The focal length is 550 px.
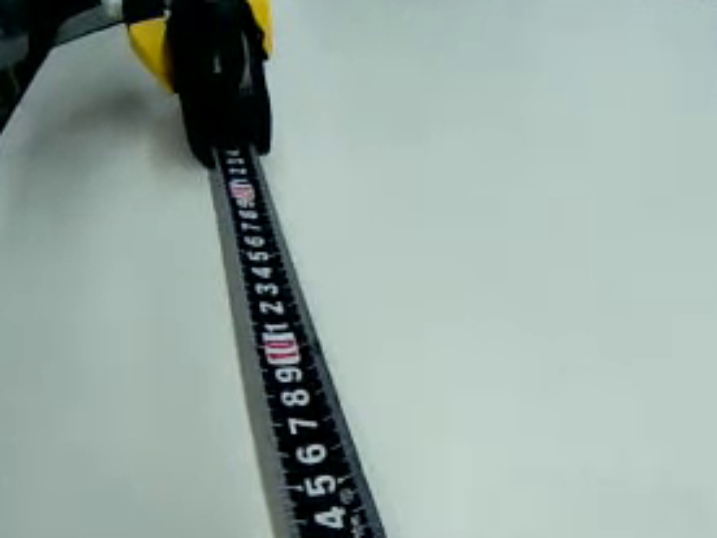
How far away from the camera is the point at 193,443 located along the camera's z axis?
0.523ft

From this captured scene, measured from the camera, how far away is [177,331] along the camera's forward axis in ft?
0.639

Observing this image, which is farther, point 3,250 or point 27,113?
point 27,113

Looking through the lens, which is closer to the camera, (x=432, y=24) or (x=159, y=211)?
(x=159, y=211)

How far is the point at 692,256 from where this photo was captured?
220mm

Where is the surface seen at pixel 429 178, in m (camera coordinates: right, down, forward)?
(0.034, -0.044, 0.262)

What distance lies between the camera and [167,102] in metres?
0.358

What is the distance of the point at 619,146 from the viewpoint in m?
0.291

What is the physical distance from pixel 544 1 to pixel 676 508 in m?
0.573

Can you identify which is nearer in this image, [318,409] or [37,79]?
[318,409]

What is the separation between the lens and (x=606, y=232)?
231 millimetres

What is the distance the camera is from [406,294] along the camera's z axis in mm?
203

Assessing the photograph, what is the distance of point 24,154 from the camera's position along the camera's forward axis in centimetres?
33.1

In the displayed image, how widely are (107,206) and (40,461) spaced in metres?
0.147

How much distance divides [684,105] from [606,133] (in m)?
0.114

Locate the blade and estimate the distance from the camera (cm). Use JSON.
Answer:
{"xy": [302, 445], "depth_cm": 14.2}

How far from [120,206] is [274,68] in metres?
0.177

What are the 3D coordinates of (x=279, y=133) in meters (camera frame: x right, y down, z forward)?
(-0.044, -0.077, 0.303)
